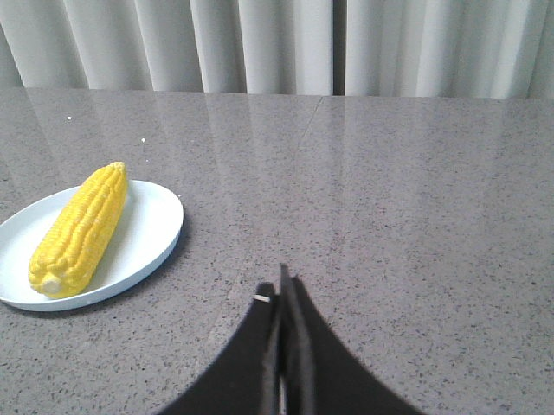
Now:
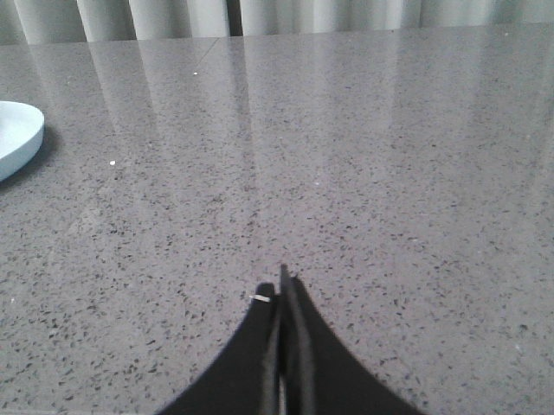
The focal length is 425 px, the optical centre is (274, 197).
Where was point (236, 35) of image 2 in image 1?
[339, 93]
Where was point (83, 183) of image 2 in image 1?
[216, 283]
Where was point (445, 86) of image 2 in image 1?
[549, 194]
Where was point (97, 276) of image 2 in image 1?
hidden
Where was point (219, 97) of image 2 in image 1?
[324, 182]
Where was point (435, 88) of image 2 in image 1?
[539, 195]
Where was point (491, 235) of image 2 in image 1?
out of view
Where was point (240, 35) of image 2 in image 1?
[342, 93]
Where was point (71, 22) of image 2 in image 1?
[191, 71]
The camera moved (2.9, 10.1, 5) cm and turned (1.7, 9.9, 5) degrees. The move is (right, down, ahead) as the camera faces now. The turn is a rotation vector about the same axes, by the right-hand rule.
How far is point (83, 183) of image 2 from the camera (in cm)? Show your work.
Match in image 1: (216, 283)
Lens distortion: small
Corrected for the turn = (216, 283) rotated by (-1.7, -9.9, -5) degrees = (147, 308)
Parallax in y = 308 - 183 = 125 px
Pixels from centre = 308 - 197 = 111 px
Depth = (focal length × move down - pixels from centre × move ahead) / parallax = (425 × 10.1 - 111 × 5) / 125 = (4292.5 - 555) / 125 = 3737.5 / 125 = 29.9 cm
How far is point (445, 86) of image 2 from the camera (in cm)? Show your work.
Match in image 1: (549, 194)
Lens distortion: small
Corrected for the turn = (549, 194) rotated by (-1.7, -9.9, -5) degrees = (454, 188)
Parallax in y = 188 - 86 = 102 px
Pixels from centre = 188 - 197 = -9 px
Depth = (focal length × move down - pixels from centre × move ahead) / parallax = (425 × 10.1 - (-9) × 5) / 102 = (4292.5 - (-45)) / 102 = 4337.5 / 102 = 42.5 cm
